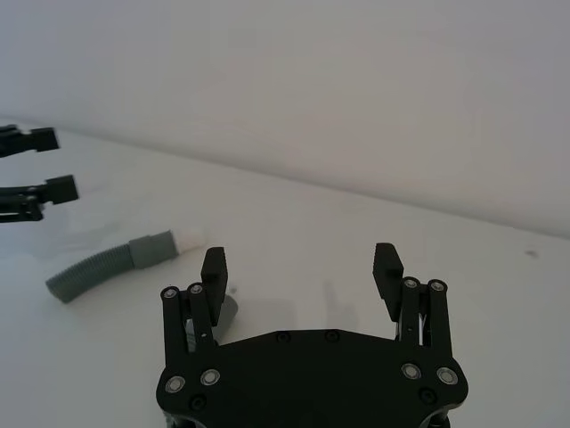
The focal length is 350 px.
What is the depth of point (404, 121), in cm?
35.0
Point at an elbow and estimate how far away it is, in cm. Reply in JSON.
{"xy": [111, 266], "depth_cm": 30.7}
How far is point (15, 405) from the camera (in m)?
0.237
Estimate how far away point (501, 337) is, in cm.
25.9
